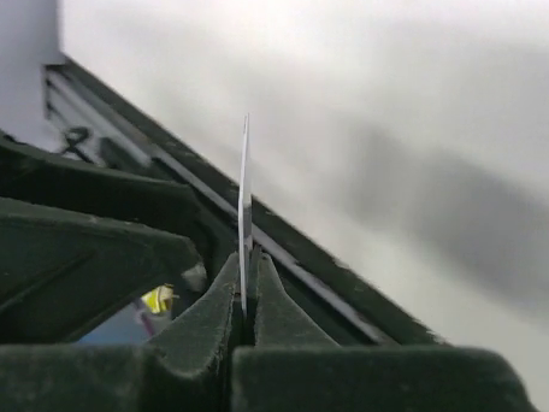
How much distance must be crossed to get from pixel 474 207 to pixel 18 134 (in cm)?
58.6

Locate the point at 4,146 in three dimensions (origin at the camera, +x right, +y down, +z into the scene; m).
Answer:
(-0.109, -0.024, 0.189)

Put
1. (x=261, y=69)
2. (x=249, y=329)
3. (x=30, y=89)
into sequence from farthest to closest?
(x=30, y=89) → (x=261, y=69) → (x=249, y=329)

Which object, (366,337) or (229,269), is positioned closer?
(229,269)

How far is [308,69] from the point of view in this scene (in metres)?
0.235

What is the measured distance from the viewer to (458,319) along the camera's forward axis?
195 mm

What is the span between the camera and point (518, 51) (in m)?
0.159

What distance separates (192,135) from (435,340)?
0.210 m

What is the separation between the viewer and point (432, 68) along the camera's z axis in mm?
184

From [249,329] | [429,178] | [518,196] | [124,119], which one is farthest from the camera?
[124,119]

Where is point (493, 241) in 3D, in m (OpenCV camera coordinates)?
(0.082, 0.013, 0.178)

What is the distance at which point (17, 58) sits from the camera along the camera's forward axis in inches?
21.67

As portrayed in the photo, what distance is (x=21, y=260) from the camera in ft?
0.507

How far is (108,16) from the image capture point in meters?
0.404

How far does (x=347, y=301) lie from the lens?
245mm

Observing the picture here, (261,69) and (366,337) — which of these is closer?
(366,337)

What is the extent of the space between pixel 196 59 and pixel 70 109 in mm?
292

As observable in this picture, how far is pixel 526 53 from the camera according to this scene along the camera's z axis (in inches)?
6.18

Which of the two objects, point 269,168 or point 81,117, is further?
point 81,117

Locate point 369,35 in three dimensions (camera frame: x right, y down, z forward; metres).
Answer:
(0.041, -0.074, 0.204)

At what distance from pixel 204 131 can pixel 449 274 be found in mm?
190

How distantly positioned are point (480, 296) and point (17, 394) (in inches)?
7.25

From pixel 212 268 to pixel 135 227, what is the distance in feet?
0.572
